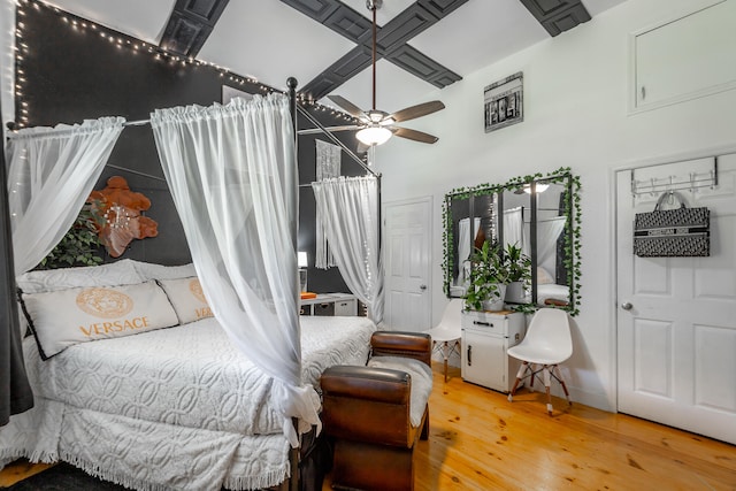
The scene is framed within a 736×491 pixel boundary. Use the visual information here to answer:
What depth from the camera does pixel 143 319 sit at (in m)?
2.41

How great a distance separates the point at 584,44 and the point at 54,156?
439 cm

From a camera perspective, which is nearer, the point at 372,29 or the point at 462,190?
the point at 372,29

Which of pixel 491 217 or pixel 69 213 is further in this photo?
pixel 491 217

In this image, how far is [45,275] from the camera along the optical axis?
227cm

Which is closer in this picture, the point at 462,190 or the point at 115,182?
the point at 115,182

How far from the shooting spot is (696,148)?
2.52 metres

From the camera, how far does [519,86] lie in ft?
11.6

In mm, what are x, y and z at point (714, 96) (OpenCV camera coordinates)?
(2576, -1111, 2461)

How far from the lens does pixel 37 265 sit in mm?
2230

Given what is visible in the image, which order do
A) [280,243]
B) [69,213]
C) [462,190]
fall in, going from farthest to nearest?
[462,190]
[69,213]
[280,243]

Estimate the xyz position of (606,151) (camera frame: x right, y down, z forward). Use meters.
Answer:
(2.14, -0.84, 2.96)

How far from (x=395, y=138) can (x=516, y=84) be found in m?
1.79

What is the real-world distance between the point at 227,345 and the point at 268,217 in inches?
38.4

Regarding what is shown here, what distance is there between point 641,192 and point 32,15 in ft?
16.6

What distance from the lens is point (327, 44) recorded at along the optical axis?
11.3ft

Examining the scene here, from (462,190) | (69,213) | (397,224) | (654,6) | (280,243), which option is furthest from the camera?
(397,224)

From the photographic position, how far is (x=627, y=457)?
221 cm

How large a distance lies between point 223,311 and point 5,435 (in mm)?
1715

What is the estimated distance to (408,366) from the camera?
2.39m

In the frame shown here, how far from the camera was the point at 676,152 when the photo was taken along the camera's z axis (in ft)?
8.54

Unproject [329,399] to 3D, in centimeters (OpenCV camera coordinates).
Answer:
(-21, 83, 178)

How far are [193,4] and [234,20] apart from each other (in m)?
0.38
